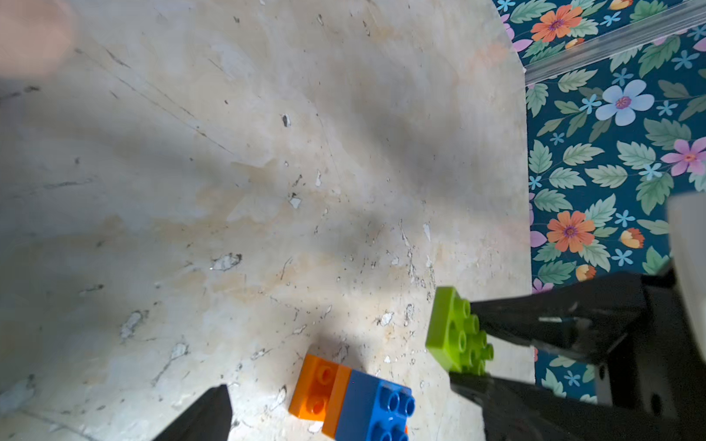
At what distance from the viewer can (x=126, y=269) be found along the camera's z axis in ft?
0.387

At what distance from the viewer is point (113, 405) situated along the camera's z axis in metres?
0.111

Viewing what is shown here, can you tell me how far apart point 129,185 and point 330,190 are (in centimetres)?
11.0

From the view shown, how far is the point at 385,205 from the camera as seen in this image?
0.245 metres

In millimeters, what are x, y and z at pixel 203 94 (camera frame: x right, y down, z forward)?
(-72, -57, 146)

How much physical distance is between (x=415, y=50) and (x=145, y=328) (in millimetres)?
313

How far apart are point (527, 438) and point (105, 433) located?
0.472ft

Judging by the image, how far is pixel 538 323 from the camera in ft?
0.467

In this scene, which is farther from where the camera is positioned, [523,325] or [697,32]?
[697,32]

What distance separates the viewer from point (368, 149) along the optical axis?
23.5cm

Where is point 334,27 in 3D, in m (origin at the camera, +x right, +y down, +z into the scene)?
(-0.013, -0.130, 0.218)

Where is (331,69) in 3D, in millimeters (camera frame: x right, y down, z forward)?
(-15, -100, 212)

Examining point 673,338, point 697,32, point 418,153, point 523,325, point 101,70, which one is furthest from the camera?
point 697,32

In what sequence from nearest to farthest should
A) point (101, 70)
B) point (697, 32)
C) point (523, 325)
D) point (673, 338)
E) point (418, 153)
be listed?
1. point (673, 338)
2. point (101, 70)
3. point (523, 325)
4. point (418, 153)
5. point (697, 32)

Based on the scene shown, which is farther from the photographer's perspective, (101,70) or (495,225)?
(495,225)

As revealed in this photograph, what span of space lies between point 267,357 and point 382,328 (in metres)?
0.102

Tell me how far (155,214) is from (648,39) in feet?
2.913

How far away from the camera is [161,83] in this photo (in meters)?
0.134

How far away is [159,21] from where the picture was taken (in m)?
0.135

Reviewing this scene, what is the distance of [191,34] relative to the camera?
0.475 ft

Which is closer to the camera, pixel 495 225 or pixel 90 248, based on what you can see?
pixel 90 248

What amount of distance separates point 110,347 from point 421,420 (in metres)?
0.255

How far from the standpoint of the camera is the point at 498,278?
457mm
